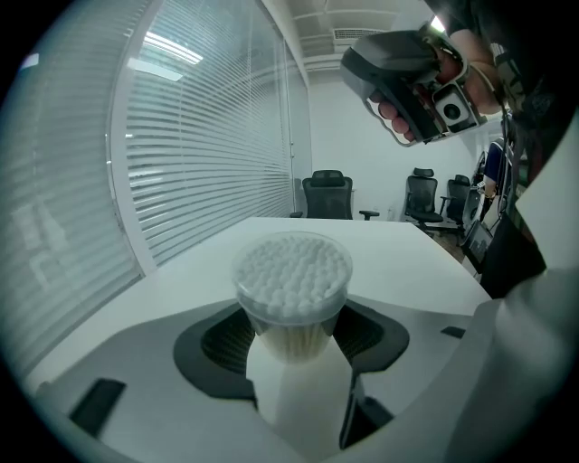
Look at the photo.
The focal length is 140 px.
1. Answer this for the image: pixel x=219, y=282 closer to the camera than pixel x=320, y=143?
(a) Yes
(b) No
a
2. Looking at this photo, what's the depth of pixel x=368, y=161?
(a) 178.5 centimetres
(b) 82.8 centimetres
a
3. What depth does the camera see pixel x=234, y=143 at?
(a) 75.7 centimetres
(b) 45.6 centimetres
b
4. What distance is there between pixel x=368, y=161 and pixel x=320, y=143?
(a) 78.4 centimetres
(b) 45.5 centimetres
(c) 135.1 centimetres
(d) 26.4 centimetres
a
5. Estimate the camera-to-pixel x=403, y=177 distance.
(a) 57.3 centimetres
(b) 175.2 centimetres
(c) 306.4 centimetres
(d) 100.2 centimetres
b
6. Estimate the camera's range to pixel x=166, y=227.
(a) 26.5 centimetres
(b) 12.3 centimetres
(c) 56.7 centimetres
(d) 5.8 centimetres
a
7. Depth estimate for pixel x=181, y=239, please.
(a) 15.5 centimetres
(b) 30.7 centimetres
b
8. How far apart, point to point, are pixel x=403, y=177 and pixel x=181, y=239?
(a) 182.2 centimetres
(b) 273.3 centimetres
b
